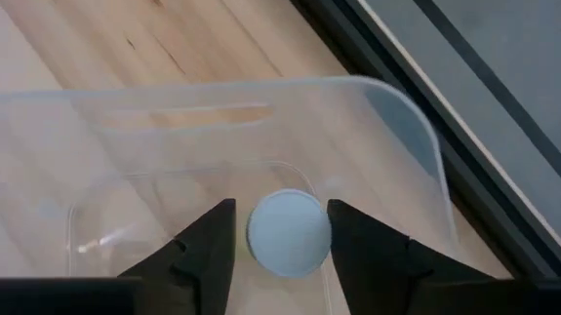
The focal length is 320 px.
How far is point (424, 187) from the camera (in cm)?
17.7
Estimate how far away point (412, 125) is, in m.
0.180
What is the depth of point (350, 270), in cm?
8.7
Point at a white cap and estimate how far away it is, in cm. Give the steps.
Location: (289, 226)
Edges: (288, 189), (288, 276)
Span in pixels = 276 - 189 = 87 px
Actual span: about 2.6 cm
Depth = focal length * actual span / span in pixels = 320 * 2.6 / 87 = 9.6 cm
